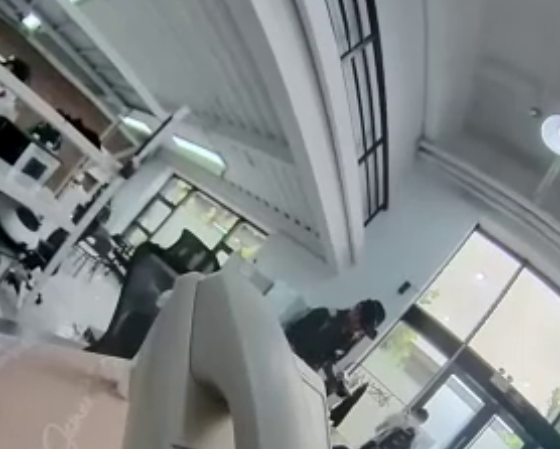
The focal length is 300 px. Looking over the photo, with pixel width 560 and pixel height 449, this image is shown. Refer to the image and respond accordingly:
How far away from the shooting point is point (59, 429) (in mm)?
286

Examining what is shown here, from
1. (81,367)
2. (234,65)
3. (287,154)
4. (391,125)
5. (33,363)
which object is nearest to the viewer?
(33,363)

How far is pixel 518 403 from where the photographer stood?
3.00 m

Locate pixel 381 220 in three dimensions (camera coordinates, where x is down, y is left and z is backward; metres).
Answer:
(-0.102, -1.482, -4.600)

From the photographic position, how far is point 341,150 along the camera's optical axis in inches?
110.00

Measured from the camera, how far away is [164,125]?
5.795 ft

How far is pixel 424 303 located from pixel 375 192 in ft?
5.33

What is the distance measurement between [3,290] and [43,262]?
1.05 metres

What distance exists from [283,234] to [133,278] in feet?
12.48

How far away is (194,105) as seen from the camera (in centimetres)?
396.6

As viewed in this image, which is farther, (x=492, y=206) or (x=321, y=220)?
(x=492, y=206)

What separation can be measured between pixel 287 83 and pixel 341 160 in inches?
37.24

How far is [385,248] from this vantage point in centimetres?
435.1

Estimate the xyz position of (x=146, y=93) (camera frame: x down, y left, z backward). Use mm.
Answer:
(-743, 681, -1617)

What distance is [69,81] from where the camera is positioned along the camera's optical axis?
16.202ft

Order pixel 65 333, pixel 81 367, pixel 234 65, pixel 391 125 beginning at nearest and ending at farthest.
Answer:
pixel 81 367 < pixel 65 333 < pixel 234 65 < pixel 391 125

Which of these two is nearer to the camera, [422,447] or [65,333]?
[65,333]

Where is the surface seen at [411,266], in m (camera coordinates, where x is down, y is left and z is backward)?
(0.496, -1.812, -4.131)

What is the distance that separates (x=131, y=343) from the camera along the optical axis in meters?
1.08

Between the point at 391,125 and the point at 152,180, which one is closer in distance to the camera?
the point at 391,125

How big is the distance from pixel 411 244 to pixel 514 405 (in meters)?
2.55

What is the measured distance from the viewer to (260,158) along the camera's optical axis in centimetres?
400.9

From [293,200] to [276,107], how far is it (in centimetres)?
207.1
